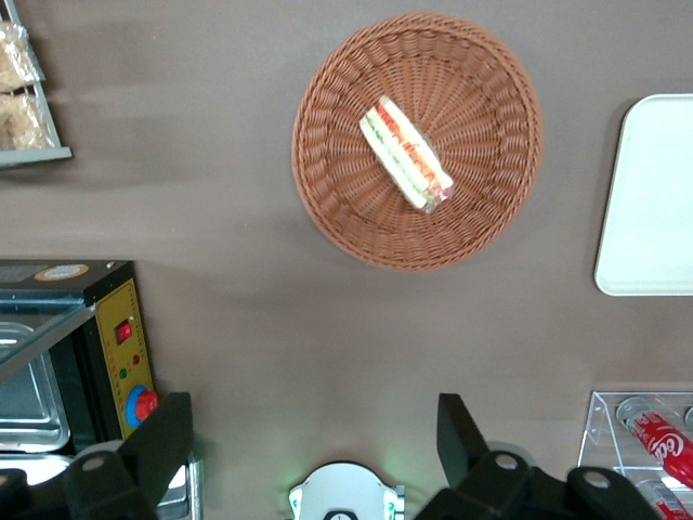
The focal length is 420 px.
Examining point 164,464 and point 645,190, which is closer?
point 164,464

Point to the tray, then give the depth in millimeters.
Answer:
[650, 195], 555 millimeters

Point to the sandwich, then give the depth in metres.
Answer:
(406,155), 0.459 metres

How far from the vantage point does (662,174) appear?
54.6cm

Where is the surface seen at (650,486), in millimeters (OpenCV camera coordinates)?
(492, 362, 684)

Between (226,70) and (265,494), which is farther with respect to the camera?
(265,494)

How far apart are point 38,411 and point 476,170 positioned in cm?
65.0

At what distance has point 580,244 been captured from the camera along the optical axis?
58.0 centimetres

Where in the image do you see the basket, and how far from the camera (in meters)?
[337, 200], 0.553 meters

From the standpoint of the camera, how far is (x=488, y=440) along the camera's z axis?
2.279 ft

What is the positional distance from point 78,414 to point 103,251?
8.73 inches

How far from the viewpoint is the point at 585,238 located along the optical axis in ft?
1.896

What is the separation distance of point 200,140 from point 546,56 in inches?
17.49

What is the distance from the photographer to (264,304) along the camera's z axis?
62.4cm

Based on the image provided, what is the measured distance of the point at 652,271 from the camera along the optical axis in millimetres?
590

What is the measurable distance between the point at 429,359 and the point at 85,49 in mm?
624

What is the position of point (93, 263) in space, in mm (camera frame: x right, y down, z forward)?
(-356, -3, 581)

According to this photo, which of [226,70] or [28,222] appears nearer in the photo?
[226,70]

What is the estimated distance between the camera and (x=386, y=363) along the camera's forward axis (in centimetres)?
65.1

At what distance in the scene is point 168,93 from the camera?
53.1 centimetres
